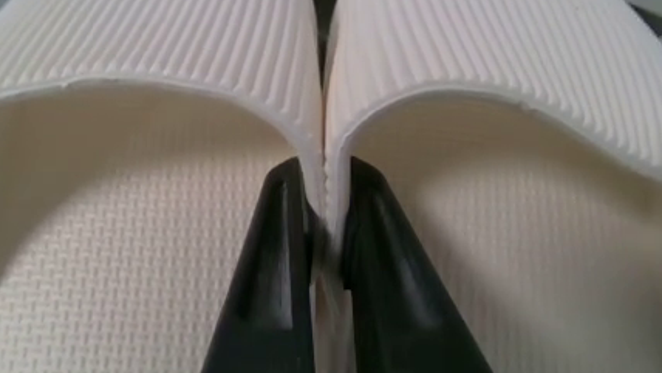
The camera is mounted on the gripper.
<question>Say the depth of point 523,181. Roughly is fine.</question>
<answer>Approx. 0.15 m</answer>
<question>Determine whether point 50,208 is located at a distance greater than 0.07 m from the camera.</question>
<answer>Yes</answer>
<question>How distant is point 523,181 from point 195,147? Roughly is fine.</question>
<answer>Approx. 0.10 m</answer>
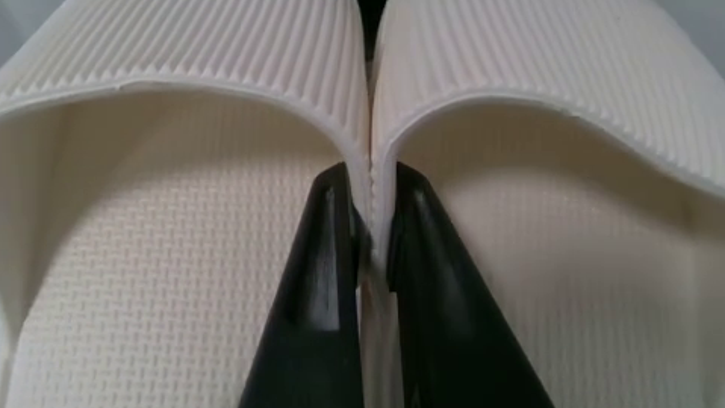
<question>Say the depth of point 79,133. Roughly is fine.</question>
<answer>Approx. 0.14 m</answer>
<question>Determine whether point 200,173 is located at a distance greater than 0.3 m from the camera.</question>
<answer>No</answer>
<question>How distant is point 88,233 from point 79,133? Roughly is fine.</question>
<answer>Approx. 0.03 m</answer>
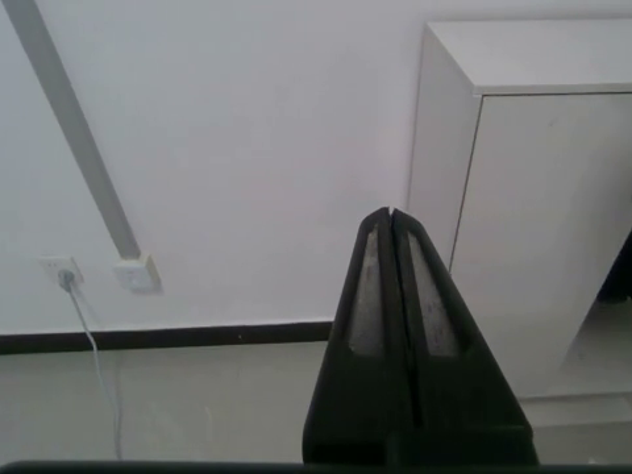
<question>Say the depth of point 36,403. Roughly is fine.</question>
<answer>Approx. 1.17 m</answer>
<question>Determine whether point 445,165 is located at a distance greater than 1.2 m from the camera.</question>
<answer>No</answer>
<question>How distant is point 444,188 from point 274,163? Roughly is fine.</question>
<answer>Approx. 0.38 m</answer>
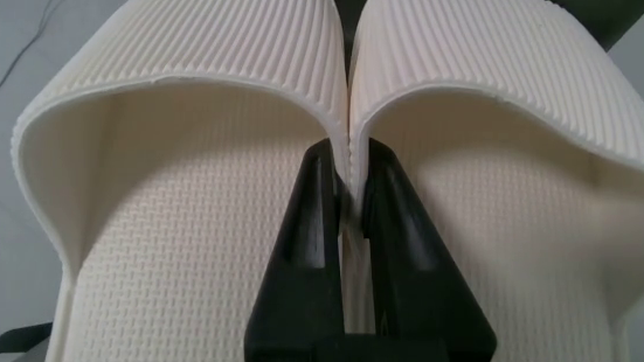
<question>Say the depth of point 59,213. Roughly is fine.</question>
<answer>Approx. 0.13 m</answer>
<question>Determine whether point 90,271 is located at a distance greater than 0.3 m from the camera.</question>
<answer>No</answer>
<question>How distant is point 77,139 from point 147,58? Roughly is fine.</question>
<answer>Approx. 0.04 m</answer>
